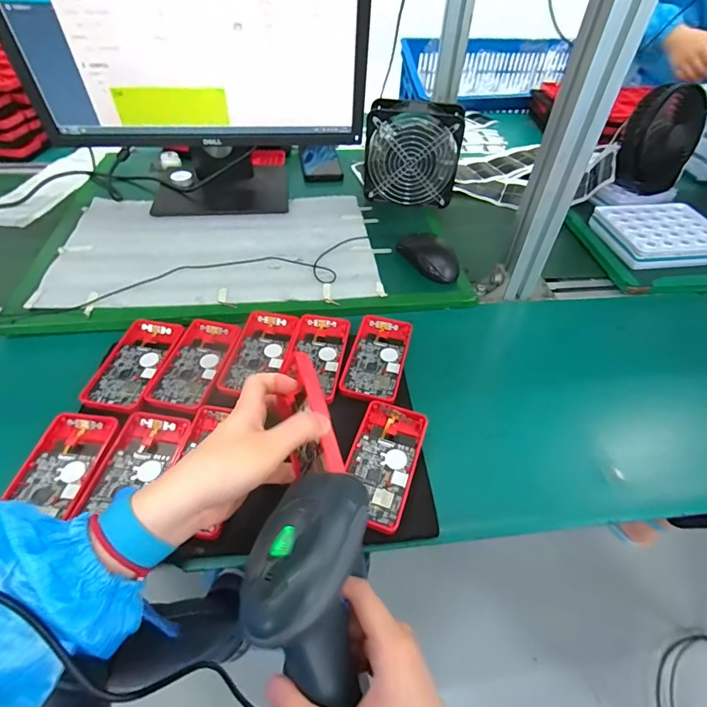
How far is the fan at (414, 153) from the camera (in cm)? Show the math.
Endpoints: (412, 100), (412, 206)
Physical size ≈ 17.0 cm
Size in the image = 206 - 100 = 106 px
Focal length ≈ 420 px
Depth = focal length × physical size / size in the image = 420 × 17.0 / 106 = 67.4 cm
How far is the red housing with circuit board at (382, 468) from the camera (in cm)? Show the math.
Endpoints: (404, 408), (368, 527)
Physical size ≈ 11.6 cm
Size in the image = √((404 - 368)² + (527 - 408)²) = 124 px
Depth = focal length × physical size / size in the image = 420 × 11.6 / 124 = 39.3 cm
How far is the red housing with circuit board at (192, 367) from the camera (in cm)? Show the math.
Endpoints: (214, 321), (166, 411)
Physical size ≈ 11.4 cm
Size in the image = √((214 - 166)² + (411 - 321)²) = 102 px
Depth = focal length × physical size / size in the image = 420 × 11.4 / 102 = 46.9 cm
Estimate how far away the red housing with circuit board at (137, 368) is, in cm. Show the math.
Endpoints: (163, 322), (100, 413)
Physical size ≈ 12.2 cm
Size in the image = √((163 - 100)² + (413 - 322)²) = 111 px
Depth = focal length × physical size / size in the image = 420 × 12.2 / 111 = 46.2 cm
